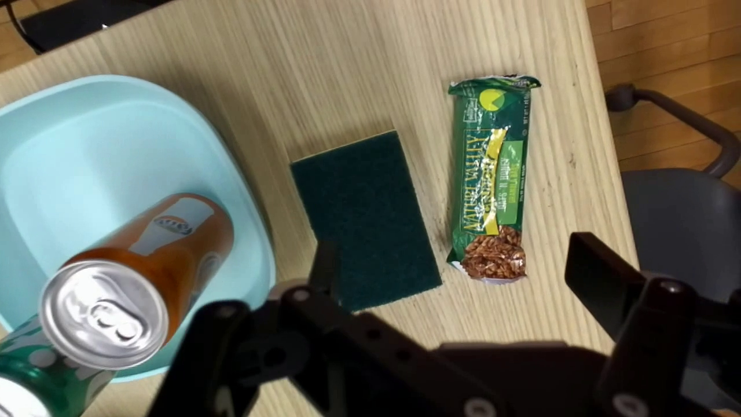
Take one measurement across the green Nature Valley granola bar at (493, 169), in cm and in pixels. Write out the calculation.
True size ≈ 13.1 cm
Edge pixels: (493, 282), (494, 76)
Size in pixels = √((494 - 493)² + (282 - 76)²) = 206 px
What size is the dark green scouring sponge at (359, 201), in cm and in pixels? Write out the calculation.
True size ≈ 11.0 cm
Edge pixels: (342, 146), (391, 301)
Size in pixels = √((391 - 342)² + (301 - 146)²) = 163 px
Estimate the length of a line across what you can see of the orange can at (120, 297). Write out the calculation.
True size ≈ 11.0 cm
Edge pixels: (64, 353), (215, 203)
Size in pixels = √((215 - 64)² + (353 - 203)²) = 213 px
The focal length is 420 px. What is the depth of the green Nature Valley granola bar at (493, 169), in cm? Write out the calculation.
Distance from the camera = focal length · true size / size in pixels = 420 · 13.1 / 206 = 26.7 cm
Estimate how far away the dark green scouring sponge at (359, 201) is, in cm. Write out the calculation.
Distance from the camera = focal length · true size / size in pixels = 420 · 11.0 / 163 = 28.3 cm
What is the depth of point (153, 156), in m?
0.27
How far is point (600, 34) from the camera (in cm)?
96.4
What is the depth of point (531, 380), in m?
0.08
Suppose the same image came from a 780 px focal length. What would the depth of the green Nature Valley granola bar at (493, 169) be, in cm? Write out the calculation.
Distance from the camera = focal length · true size / size in pixels = 780 · 13.1 / 206 = 49.6 cm
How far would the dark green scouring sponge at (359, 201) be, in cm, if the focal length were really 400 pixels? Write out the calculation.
Distance from the camera = focal length · true size / size in pixels = 400 · 11.0 / 163 = 27.0 cm
